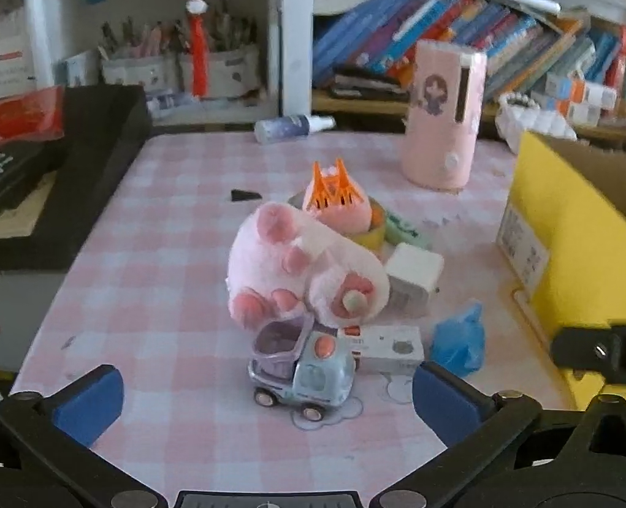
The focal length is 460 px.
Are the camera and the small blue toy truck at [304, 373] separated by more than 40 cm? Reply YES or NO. NO.
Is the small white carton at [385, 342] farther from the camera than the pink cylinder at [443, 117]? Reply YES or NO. NO.
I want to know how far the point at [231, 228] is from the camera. 42.1 cm.
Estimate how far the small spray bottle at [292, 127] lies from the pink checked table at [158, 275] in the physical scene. 33.2 cm.
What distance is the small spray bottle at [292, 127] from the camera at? 60.9 cm.
